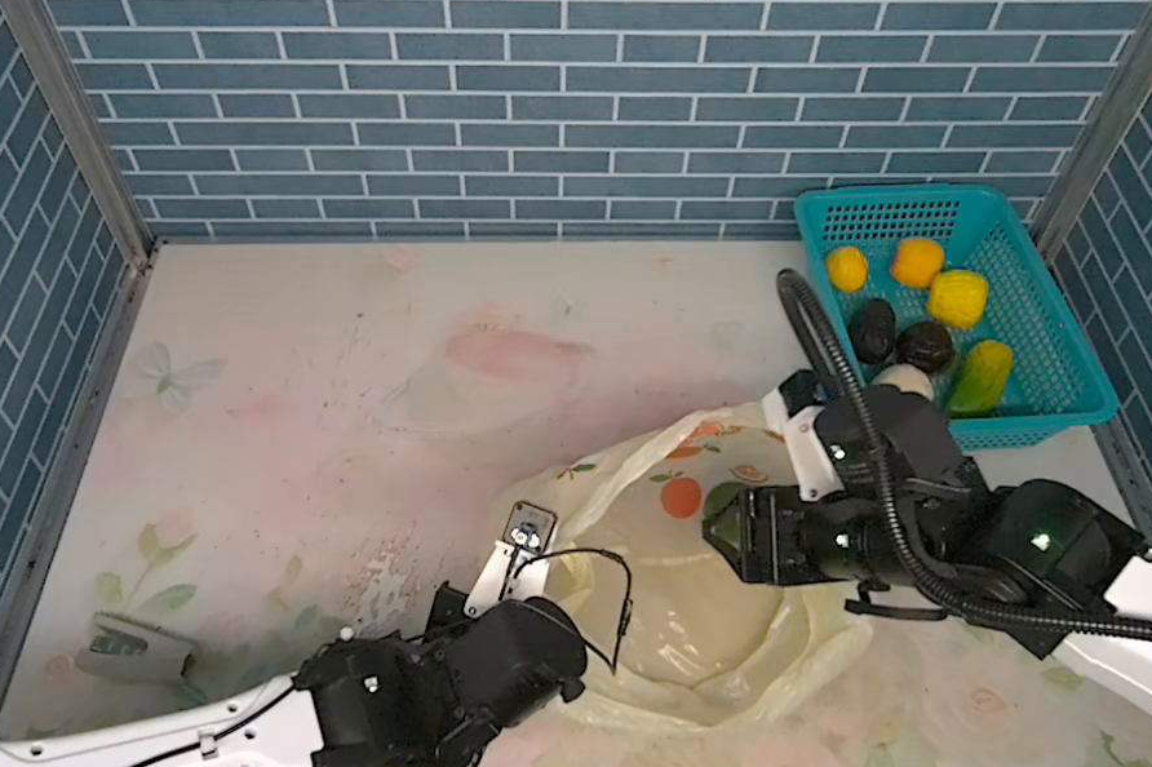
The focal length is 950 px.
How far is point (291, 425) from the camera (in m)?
1.068
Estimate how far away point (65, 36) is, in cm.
104.3
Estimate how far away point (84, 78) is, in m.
1.086
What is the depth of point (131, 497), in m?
1.003
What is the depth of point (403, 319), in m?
1.165
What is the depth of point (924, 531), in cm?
54.1
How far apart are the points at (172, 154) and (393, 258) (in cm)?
29.6
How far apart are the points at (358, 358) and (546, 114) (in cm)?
36.6
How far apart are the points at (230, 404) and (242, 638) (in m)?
0.284
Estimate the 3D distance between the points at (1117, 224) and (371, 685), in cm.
103.0
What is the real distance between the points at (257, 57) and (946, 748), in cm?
98.7
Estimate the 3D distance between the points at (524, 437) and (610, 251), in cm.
30.9
